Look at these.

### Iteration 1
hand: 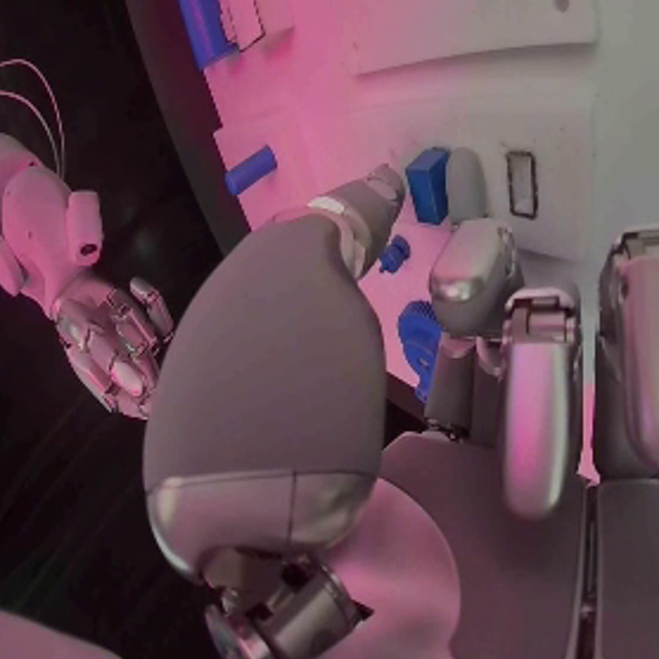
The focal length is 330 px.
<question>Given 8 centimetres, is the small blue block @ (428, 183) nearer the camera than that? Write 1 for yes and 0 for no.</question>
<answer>0</answer>
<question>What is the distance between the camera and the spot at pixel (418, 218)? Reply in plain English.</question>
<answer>From where the picture was taken, the spot at pixel (418, 218) is about 12.8 centimetres away.</answer>
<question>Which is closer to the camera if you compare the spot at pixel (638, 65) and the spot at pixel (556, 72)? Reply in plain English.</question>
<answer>Of the spot at pixel (638, 65) and the spot at pixel (556, 72), the one in front from the camera's view is the spot at pixel (638, 65).</answer>
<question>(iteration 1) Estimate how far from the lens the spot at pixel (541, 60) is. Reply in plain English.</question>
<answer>Seen from the camera, the spot at pixel (541, 60) lies at a depth of 7.4 centimetres.</answer>
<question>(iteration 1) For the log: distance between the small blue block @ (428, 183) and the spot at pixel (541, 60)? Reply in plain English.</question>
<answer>The 3D distance between the small blue block @ (428, 183) and the spot at pixel (541, 60) comes to 5.7 centimetres.</answer>

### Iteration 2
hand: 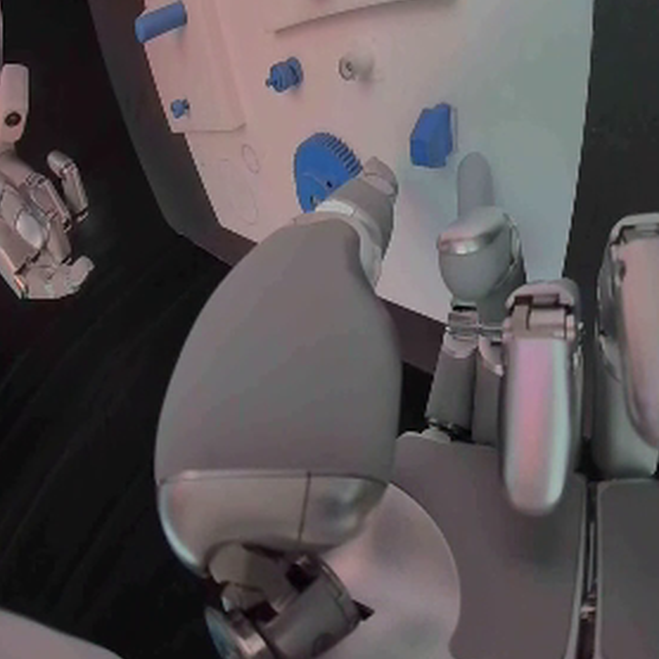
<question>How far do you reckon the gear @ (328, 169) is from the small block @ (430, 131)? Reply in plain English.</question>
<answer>The distance from the gear @ (328, 169) to the small block @ (430, 131) is 7.5 centimetres.</answer>
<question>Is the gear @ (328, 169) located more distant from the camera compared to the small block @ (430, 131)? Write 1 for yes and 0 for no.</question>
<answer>1</answer>
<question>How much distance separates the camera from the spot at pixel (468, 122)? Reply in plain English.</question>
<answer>The range from the camera to the spot at pixel (468, 122) is 11.7 centimetres.</answer>
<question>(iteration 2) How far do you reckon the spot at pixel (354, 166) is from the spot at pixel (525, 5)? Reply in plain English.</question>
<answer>Straight-line distance, the spot at pixel (354, 166) to the spot at pixel (525, 5): 11.0 centimetres.</answer>
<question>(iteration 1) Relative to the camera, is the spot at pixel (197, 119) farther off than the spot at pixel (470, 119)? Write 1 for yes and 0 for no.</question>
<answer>1</answer>
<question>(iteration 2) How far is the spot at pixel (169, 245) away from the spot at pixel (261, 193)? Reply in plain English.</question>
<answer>Measured point to point, the spot at pixel (169, 245) and the spot at pixel (261, 193) are 83.3 centimetres apart.</answer>
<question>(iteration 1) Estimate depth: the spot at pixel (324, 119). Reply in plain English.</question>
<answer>The spot at pixel (324, 119) appears at a camera distance of 17.4 centimetres.</answer>
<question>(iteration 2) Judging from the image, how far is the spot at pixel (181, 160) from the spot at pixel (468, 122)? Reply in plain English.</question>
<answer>Measured in 3D, the distance from the spot at pixel (181, 160) to the spot at pixel (468, 122) is 36.7 centimetres.</answer>
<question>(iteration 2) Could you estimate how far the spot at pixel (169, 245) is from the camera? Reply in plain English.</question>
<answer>The z-distance from the camera to the spot at pixel (169, 245) is 97.0 centimetres.</answer>
